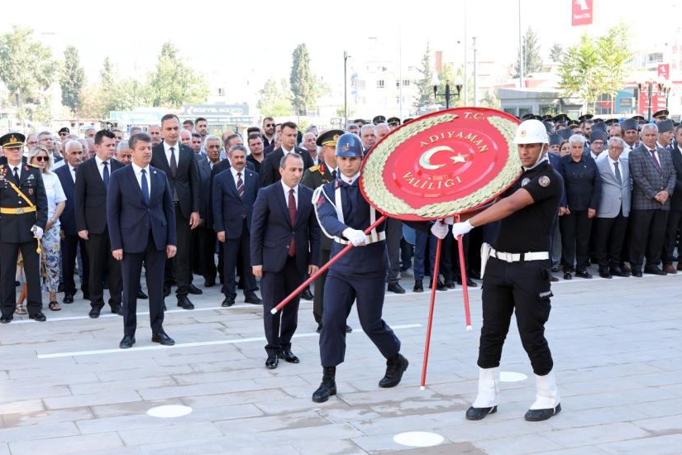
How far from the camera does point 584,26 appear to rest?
8050 centimetres

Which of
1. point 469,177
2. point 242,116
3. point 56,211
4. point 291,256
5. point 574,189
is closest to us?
point 469,177

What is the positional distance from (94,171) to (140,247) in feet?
7.26

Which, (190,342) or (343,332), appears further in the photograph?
(190,342)

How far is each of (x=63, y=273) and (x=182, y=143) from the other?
228 cm

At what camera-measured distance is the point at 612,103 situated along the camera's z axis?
194 ft

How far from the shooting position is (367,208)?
7006 millimetres

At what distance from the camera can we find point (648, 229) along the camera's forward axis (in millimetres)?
13121

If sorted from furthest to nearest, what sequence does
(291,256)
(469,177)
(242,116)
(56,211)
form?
1. (242,116)
2. (56,211)
3. (291,256)
4. (469,177)

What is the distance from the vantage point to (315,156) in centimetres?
1362

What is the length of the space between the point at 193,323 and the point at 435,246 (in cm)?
356

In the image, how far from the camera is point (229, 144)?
12.8 meters

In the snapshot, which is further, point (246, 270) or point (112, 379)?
point (246, 270)

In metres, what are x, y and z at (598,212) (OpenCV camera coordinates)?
(3.60, -0.21, 13.04)

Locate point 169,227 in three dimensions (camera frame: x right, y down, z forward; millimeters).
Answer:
(-1706, 4, 9161)

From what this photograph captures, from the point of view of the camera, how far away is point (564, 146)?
13115mm

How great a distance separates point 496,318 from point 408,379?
4.23 ft

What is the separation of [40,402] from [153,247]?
7.87 feet

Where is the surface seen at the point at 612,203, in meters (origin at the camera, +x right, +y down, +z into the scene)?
(3.78, -0.33, 12.94)

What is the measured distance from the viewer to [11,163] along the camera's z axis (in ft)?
32.9

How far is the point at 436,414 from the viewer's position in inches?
257

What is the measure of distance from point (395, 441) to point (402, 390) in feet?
4.03

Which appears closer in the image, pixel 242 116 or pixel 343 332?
pixel 343 332
